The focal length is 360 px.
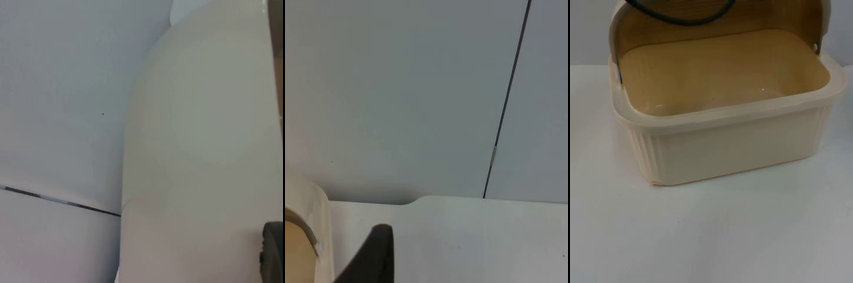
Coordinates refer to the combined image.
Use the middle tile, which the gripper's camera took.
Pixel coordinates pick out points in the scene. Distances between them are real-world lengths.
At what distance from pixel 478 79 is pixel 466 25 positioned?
0.270 ft

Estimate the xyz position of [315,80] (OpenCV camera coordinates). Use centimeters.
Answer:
(-16.3, -9.0, 52.6)

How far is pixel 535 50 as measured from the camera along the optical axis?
0.472 meters

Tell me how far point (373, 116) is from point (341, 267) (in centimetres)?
25.8

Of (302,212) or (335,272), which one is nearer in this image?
(302,212)

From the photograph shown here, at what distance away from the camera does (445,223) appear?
66.1 centimetres

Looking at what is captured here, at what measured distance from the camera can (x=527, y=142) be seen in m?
0.590

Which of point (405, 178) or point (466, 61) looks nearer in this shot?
point (466, 61)

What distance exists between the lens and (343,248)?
0.618 m

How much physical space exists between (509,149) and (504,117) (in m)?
0.073

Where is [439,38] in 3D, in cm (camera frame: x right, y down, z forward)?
(1.7, -13.2, 46.7)

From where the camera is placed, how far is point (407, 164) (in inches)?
25.56

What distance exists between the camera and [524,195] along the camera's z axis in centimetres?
69.1

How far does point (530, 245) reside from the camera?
0.632 meters

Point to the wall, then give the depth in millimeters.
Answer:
(398, 88), 528 millimeters

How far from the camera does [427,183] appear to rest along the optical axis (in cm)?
68.4

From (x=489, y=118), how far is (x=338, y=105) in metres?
0.234

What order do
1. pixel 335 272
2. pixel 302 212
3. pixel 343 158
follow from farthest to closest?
pixel 343 158 → pixel 335 272 → pixel 302 212
